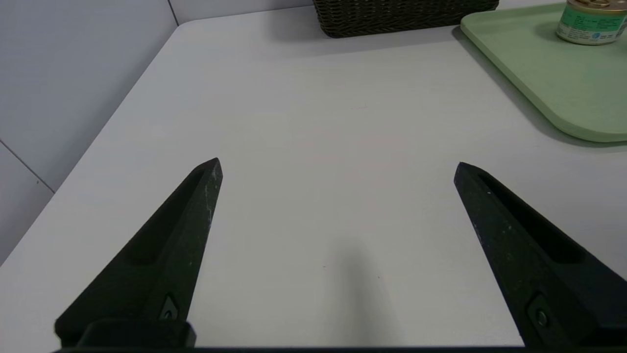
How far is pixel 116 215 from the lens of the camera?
9.69 inches

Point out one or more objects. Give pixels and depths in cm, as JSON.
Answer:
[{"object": "tray", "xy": [553, 83], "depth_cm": 30.4}, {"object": "dark basket", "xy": [401, 17], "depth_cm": 41.8}, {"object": "can", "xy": [592, 22], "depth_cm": 33.4}]

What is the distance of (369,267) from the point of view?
0.19 m

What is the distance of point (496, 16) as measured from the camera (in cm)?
41.5

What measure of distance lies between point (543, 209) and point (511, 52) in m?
0.23

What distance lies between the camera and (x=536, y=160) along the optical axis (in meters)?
0.24

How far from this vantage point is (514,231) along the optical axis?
0.09 metres

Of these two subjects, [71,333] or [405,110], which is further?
[405,110]

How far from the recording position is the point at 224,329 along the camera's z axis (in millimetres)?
175

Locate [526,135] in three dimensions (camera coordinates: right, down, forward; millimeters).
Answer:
(177, -36, 260)

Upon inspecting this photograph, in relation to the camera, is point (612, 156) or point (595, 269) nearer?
point (595, 269)

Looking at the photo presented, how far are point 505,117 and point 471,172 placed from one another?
211 mm

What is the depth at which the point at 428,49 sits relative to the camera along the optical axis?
0.39 m

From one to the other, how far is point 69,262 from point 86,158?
126 millimetres

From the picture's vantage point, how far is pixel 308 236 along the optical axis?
214 millimetres

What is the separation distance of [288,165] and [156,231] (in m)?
0.18

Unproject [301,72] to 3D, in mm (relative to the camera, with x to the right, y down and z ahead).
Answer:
(-14, -128, 381)

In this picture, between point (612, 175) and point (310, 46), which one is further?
point (310, 46)
